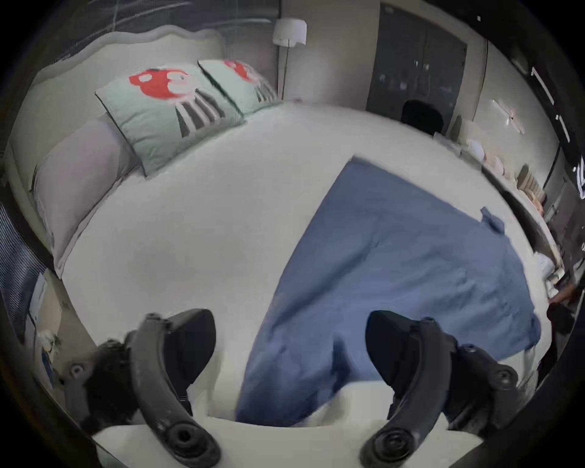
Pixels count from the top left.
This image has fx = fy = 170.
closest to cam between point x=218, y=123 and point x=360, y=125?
point x=218, y=123
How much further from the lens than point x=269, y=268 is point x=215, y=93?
228 mm
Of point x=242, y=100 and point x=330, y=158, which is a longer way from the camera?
point x=242, y=100
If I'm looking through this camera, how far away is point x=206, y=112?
381 mm
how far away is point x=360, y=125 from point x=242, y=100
548 mm
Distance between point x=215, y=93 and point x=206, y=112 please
128 mm
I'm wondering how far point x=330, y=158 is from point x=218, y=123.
356 mm
